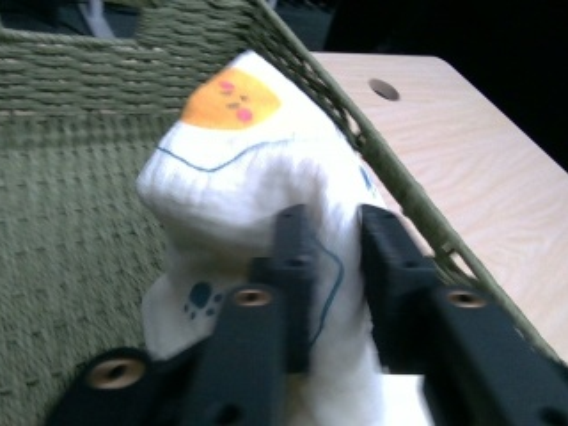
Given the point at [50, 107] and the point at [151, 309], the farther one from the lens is the point at [50, 107].
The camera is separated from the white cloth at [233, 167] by 4.8 inches.
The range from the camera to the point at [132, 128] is 12.5 inches.
